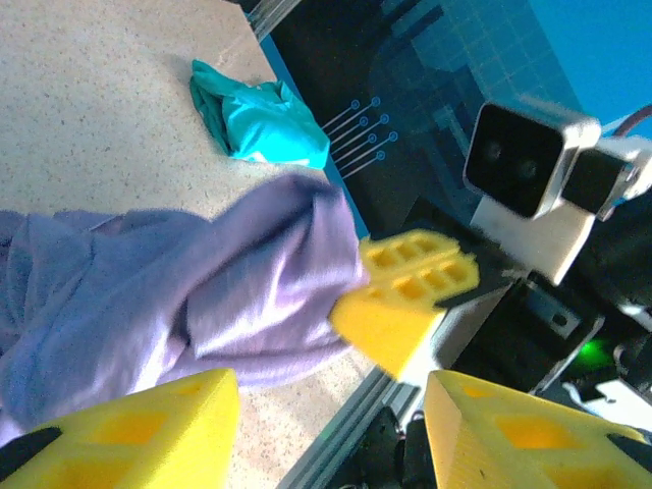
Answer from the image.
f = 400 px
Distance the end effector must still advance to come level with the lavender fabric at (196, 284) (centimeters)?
4.6 centimeters
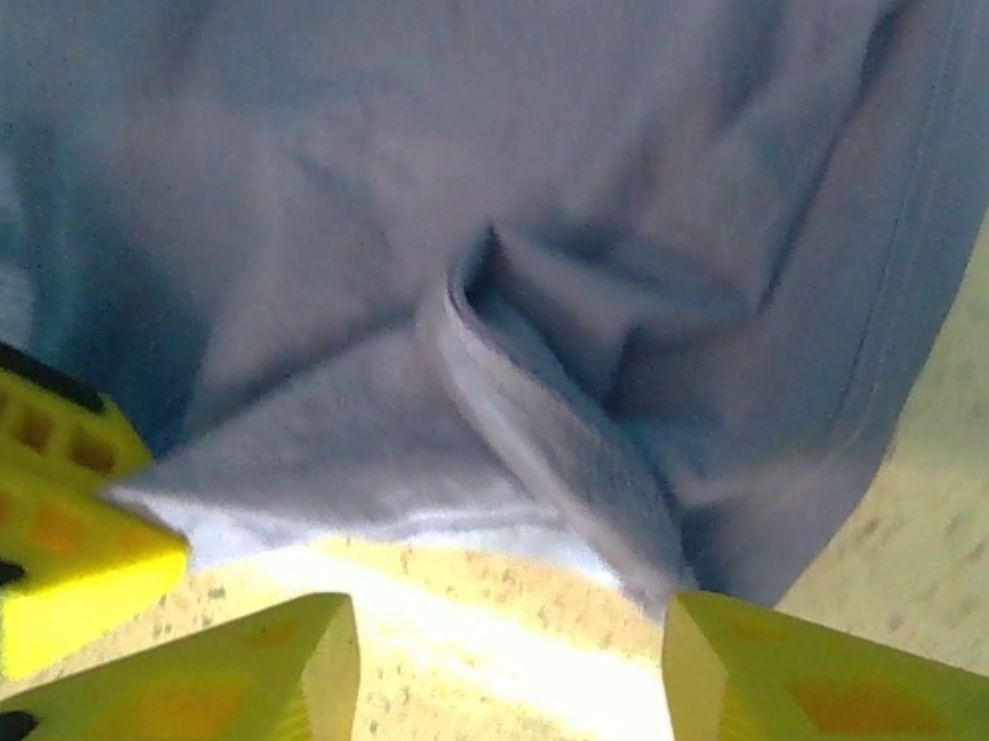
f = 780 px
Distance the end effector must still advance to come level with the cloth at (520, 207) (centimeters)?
11.3 centimeters
